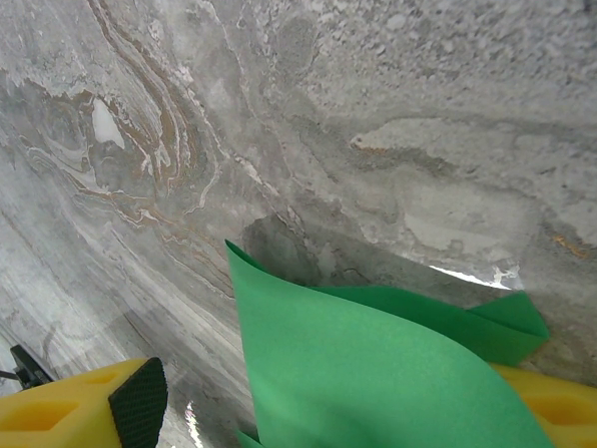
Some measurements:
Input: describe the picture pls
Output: A curled green sheet sits by the yellow gripper fingers, over a shiny grey marble-patterned surface.
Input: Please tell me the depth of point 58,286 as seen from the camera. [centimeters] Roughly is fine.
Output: Approximately 28 cm.
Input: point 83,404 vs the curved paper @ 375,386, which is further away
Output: The curved paper @ 375,386 is further.
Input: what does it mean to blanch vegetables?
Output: Boil briefly, then chill in ice water
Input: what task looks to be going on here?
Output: Probably handling a green sheet
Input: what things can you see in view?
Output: A green sheet, yellow gripper fingers, a small black object at the left edge and a grey marbled surface.
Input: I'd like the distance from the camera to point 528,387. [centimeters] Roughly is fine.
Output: Around 7 cm.
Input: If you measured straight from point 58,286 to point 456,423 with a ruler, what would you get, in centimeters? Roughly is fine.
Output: Best guess: 28 cm.
